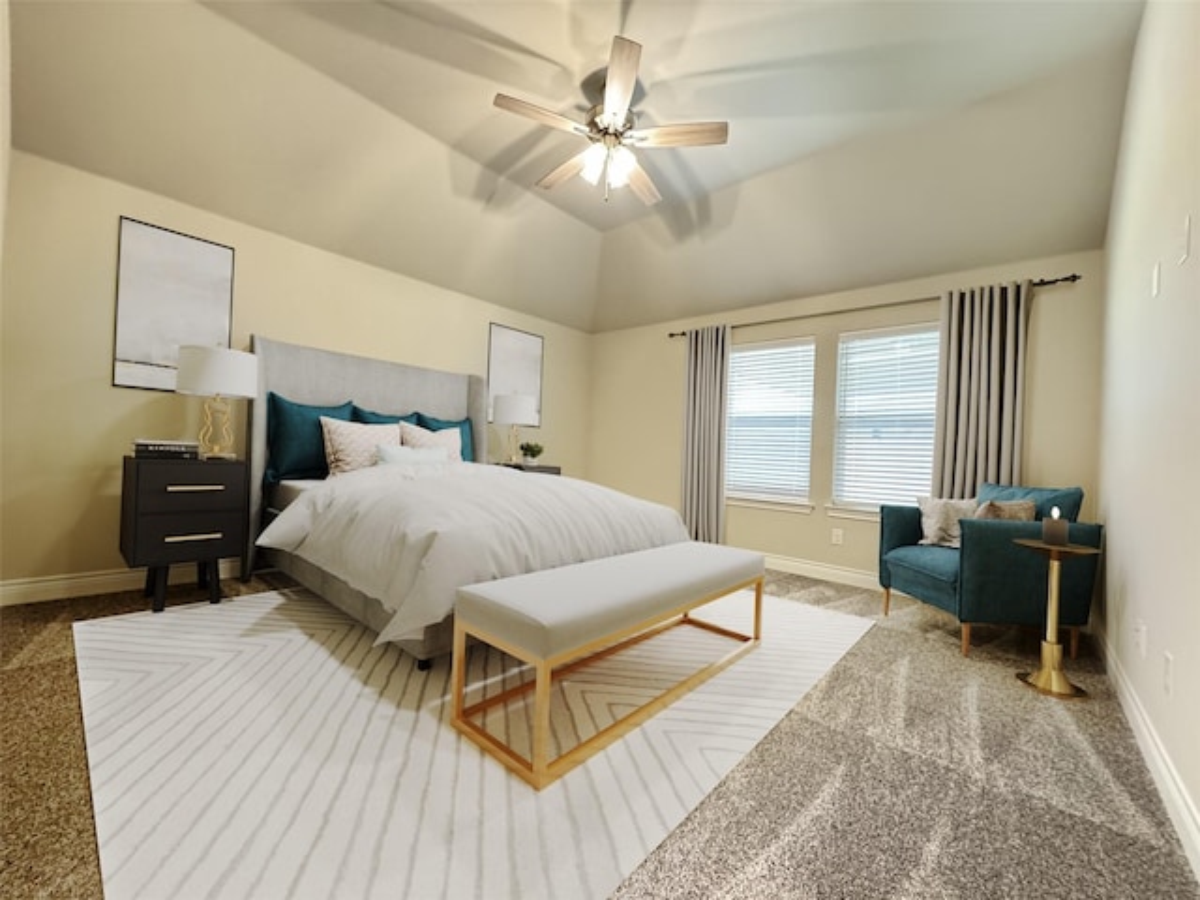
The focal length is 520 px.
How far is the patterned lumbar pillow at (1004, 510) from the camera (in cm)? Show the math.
Edge pixels: (975, 511), (1035, 511)
Real size ≈ 34.0 cm
Apparent size = 1035 − 975 = 60 px
Distance from the camera = focal length × real size / apparent size = 520 × 34.0 / 60 = 294.7 cm
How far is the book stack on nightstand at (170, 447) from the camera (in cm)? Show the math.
Edge pixels: (133, 448), (199, 450)
Real size ≈ 35.8 cm
Apparent size = √((199 − 133)² + (450 − 448)²) = 66 px
Distance from the camera = focal length × real size / apparent size = 520 × 35.8 / 66 = 282.1 cm
